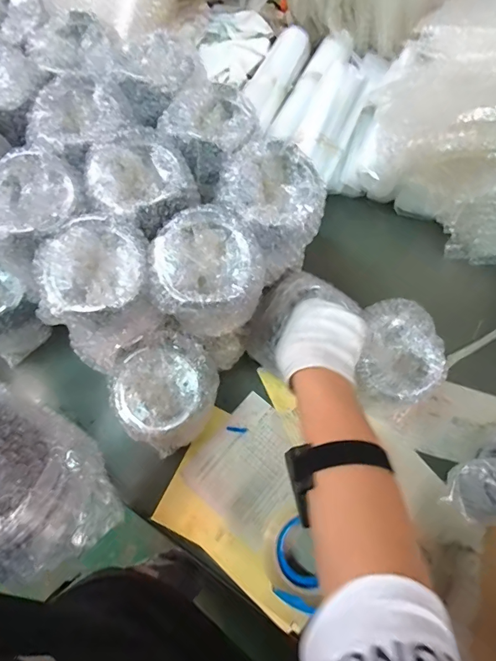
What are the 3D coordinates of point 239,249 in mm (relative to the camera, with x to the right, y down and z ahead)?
(-8, -81, 405)

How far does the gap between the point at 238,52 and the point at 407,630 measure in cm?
84.7

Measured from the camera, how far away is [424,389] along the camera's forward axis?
1.498 ft

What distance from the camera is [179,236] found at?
0.405 metres

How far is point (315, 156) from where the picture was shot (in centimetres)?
61.7

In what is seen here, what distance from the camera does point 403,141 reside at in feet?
1.619

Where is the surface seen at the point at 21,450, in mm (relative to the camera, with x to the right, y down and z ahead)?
(-158, 84, 281)

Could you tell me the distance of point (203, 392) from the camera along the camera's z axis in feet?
1.518

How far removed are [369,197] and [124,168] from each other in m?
0.406

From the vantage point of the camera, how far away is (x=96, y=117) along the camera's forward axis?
45.0 centimetres

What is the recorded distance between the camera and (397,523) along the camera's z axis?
0.300m

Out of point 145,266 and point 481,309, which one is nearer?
point 145,266

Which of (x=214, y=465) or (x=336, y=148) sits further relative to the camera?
(x=336, y=148)

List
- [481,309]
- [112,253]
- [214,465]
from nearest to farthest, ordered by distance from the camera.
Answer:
1. [112,253]
2. [214,465]
3. [481,309]

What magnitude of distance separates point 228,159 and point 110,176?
0.127 meters

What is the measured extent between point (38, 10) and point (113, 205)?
33.4cm

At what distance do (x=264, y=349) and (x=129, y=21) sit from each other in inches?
24.07

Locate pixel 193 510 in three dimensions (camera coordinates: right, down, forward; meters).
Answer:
(-0.069, 0.228, 0.511)

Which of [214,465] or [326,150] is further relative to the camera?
[326,150]

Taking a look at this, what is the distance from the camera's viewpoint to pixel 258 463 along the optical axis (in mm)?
531

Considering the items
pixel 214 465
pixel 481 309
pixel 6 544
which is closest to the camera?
pixel 6 544

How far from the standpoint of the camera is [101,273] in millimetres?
391

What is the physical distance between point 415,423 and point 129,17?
0.793 metres
